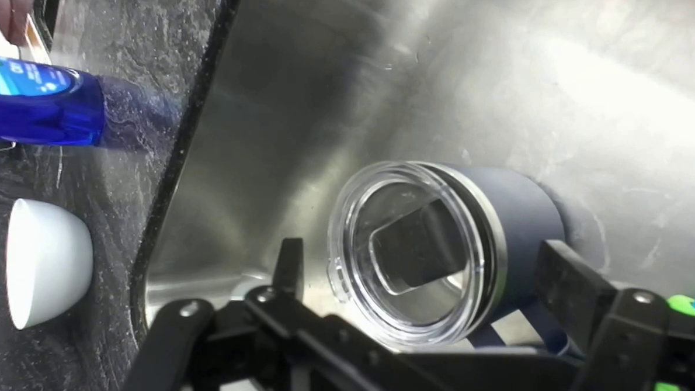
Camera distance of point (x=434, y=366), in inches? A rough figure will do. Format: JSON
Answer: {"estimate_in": 4}
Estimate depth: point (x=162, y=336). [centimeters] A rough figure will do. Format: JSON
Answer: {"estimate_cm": 10}
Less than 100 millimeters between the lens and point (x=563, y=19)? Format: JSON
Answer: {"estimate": false}
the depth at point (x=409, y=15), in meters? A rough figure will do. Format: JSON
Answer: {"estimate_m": 0.32}
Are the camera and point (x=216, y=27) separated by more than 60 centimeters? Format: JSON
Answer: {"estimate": false}
